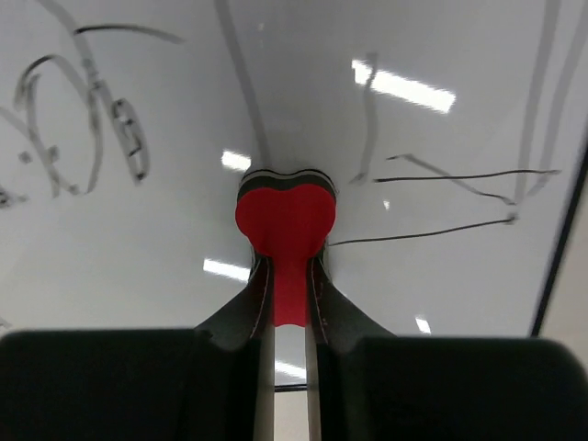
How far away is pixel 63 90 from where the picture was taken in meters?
0.13

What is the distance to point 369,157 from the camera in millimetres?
140

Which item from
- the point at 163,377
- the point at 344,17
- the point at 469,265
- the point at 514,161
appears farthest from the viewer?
the point at 469,265

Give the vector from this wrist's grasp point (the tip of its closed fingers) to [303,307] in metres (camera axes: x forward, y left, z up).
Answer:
(0.005, -0.005, -0.018)

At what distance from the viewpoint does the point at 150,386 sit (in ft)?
0.10

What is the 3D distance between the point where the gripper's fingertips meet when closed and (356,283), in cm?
4.1

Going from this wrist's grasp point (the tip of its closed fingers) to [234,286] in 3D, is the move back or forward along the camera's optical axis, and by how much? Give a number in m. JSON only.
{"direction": "forward", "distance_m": 0.028}

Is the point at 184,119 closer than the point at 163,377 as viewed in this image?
No

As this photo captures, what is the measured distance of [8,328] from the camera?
0.649 ft

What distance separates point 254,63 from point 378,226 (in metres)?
0.08

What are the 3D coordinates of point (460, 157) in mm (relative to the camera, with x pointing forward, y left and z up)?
(139, -65, 26)

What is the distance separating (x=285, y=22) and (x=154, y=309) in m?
0.15

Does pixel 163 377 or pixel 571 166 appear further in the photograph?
pixel 571 166

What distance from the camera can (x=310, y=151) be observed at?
14.0 cm

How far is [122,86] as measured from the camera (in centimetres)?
12.9

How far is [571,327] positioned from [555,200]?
8.6 cm

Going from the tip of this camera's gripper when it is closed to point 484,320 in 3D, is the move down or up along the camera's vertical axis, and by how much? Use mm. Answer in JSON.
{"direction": "down", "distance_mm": 32}

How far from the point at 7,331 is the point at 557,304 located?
0.30 meters

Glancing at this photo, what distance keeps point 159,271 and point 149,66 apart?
0.307 feet

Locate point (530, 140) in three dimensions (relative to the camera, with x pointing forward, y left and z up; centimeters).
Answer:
(13.5, -9.0, 3.3)

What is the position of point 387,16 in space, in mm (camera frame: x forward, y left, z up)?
(115, -30, 68)

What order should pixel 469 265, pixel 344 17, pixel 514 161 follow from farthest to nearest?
pixel 469 265, pixel 514 161, pixel 344 17

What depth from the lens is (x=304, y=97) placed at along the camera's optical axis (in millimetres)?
129

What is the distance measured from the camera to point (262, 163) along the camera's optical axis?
5.62 inches

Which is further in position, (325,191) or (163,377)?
(325,191)

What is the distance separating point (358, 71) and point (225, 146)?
0.185 ft

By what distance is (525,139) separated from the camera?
135 mm
